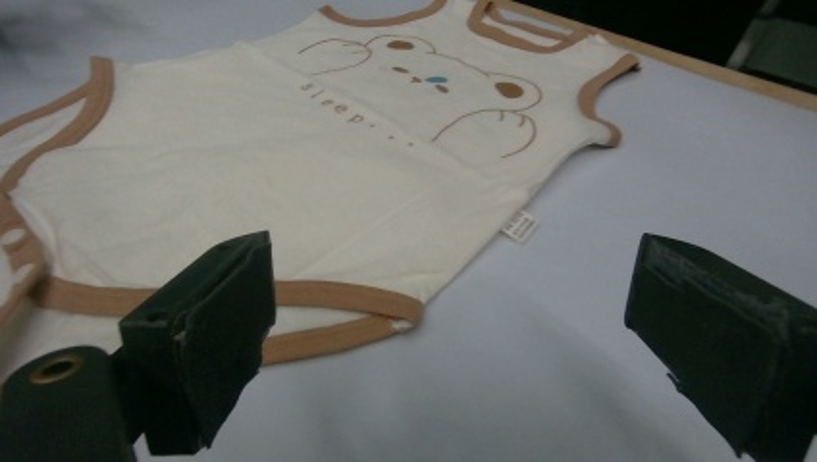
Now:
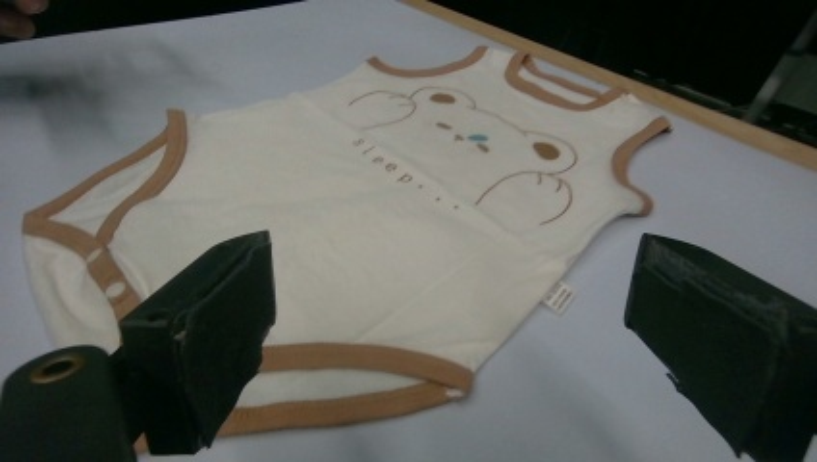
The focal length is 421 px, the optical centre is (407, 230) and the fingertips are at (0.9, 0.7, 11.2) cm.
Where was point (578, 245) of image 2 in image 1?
[541, 175]
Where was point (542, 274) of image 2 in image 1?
[502, 204]
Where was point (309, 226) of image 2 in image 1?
[246, 166]
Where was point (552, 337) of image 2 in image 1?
[512, 267]
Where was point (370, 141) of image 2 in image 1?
[320, 85]
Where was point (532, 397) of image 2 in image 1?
[490, 326]
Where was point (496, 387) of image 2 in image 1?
[449, 318]
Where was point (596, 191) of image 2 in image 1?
[561, 125]
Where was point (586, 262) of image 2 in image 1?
[550, 191]
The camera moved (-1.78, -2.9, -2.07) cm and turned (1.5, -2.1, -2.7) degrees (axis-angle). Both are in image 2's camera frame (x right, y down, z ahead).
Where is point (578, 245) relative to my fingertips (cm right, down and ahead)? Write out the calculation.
Same point in image 1: (541, 175)
Lens distortion: small
With the camera's turn undone = (541, 175) rotated by (-1.5, 2.1, 2.7) degrees = (560, 192)
Shift in y = 192 - 245 = -53 px
Pixels from centre = 192 - 230 = -38 px
Depth = (focal length · move down - pixels from centre · move ahead) / shift = (421 · (-2.9) - (-38) · (-2.07)) / (-53) = (-1220.9 - 78.66) / (-53) = -1299.56 / (-53) = 24.5 cm
Right of the camera = (x - centre x) · depth / focal length = (578 - 407) · 24.5 / 421 = 10.0 cm
Down from the camera = (y - centre y) · depth / focal length = (245 - 230) · 24.5 / 421 = 0.9 cm
From the fingertips = (right, down, depth) - fingertips = (10.0, 0.9, 24.5) - (0.9, 0.7, 11.2) = (9.1, 0.2, 13.3) cm
If I closed now, would that point be between the fingertips? no
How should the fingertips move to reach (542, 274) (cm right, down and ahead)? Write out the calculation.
Same point in image 1: (502, 204)
Lens distortion: small
With the camera's turn undone = (502, 204) rotated by (-1.5, 2.1, 2.7) degrees = (519, 220)
Shift in y = 220 - 274 = -54 px
Pixels from centre = 220 - 230 = -10 px
Depth = (focal length · move down - pixels from centre · move ahead) / shift = (421 · (-2.9) - (-10) · (-2.07)) / (-54) = (-1220.9 - 20.7) / (-54) = -1241.6 / (-54) = 23.0 cm
Right of the camera = (x - centre x) · depth / focal length = (542 - 407) · 23.0 / 421 = 7.4 cm
Down from the camera = (y - centre y) · depth / focal length = (274 - 230) · 23.0 / 421 = 2.4 cm
From the fingertips = (right, down, depth) - fingertips = (7.4, 2.4, 23.0) - (0.9, 0.7, 11.2) = (6.5, 1.7, 11.8) cm
If I closed now, would that point be between the fingertips? no
